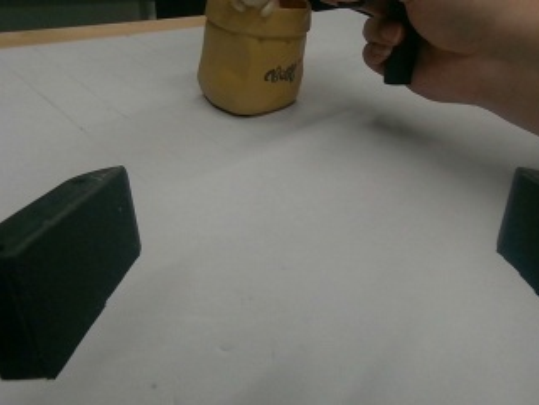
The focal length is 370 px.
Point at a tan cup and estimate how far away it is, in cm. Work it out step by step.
Location: (253, 44)
Opposite edges: (202, 48), (303, 61)
Apparent span = sqrt((303 - 202)^2 + (61 - 48)^2) = 102 px
Real span ≈ 7.6 cm
Distance from the camera = focal length * real span / apparent span = 370 * 7.6 / 102 = 27.6 cm
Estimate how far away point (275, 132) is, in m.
0.274
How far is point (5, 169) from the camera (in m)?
0.198
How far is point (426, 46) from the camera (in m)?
0.263
